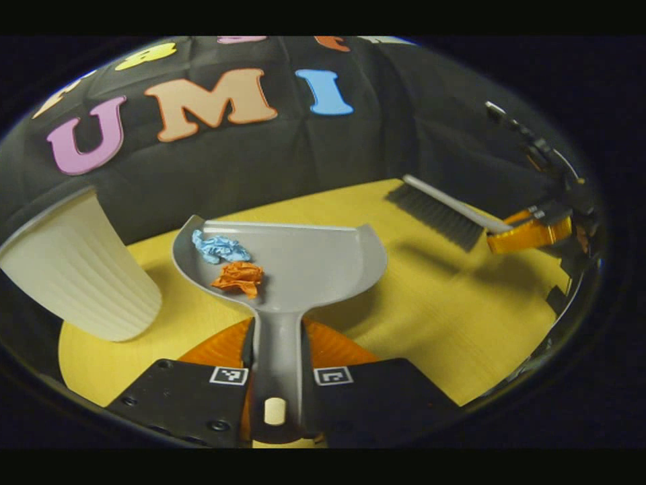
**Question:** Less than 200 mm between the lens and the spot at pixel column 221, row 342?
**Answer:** Yes.

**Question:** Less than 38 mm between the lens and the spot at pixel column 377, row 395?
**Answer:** No.

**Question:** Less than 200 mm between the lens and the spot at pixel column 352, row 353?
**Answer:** Yes.

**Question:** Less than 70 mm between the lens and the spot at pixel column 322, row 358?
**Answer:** No.

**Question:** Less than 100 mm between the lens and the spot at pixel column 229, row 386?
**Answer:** Yes.

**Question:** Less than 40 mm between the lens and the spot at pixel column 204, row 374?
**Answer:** No.

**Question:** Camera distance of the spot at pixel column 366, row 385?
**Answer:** Seen from the camera, the spot at pixel column 366, row 385 lies at a depth of 60 mm.

